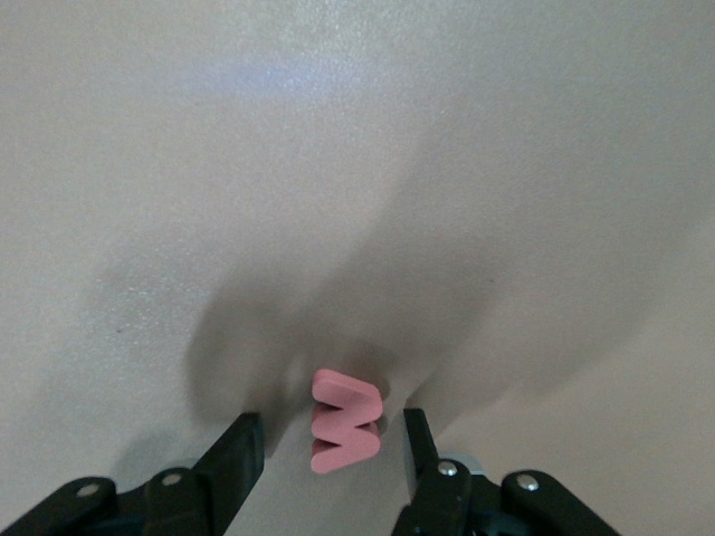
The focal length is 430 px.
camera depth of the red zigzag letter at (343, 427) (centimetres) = 14.5
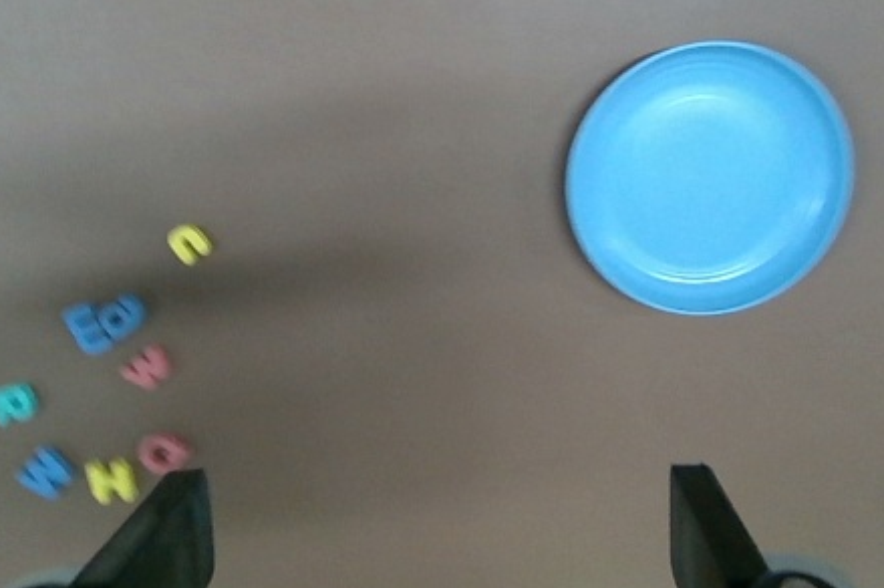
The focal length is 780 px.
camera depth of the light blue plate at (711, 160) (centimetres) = 56.2
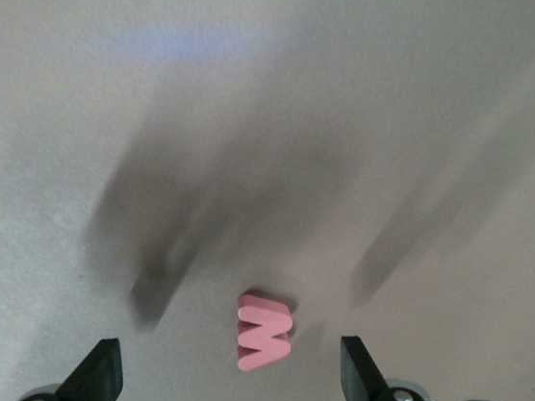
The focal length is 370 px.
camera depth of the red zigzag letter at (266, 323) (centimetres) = 15.9
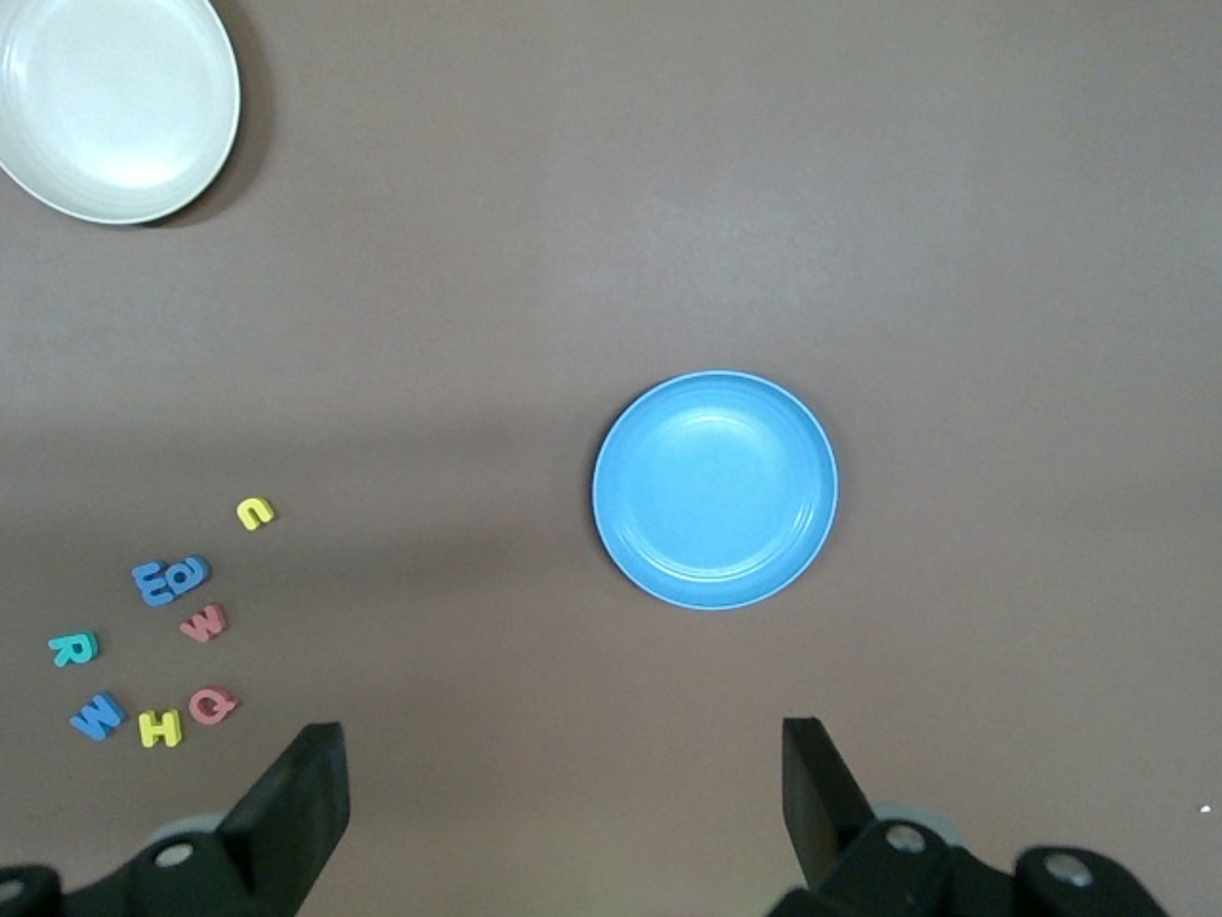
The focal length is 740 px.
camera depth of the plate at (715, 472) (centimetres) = 61.3
